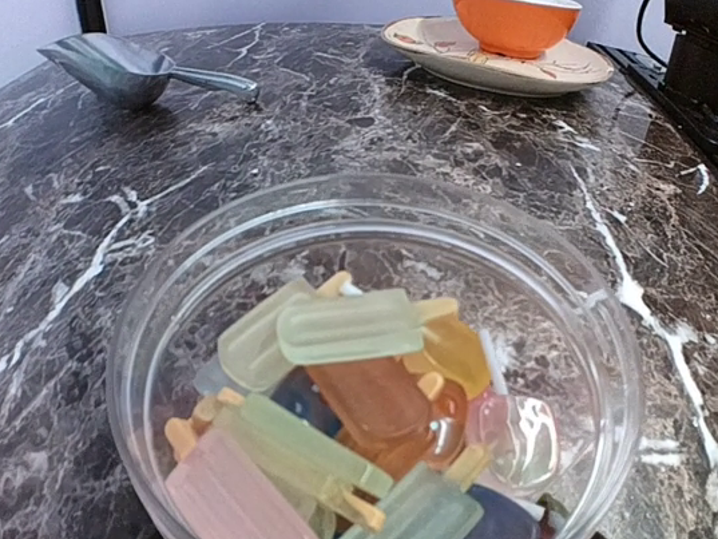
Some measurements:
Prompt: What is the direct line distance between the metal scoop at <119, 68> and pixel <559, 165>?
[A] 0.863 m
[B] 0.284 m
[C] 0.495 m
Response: B

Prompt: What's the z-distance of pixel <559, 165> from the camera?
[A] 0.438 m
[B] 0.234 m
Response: B

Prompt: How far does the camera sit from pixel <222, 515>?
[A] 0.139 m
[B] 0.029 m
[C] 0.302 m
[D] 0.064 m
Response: D

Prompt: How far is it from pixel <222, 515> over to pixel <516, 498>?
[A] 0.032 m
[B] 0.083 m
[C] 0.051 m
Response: C

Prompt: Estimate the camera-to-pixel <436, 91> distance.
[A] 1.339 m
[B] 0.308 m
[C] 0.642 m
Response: B

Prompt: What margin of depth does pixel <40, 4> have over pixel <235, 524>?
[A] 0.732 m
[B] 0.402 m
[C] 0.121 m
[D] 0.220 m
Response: B

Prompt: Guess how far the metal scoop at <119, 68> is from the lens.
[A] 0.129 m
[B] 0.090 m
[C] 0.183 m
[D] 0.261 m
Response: D

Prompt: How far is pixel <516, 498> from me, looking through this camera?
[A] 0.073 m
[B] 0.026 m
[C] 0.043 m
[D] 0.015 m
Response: A

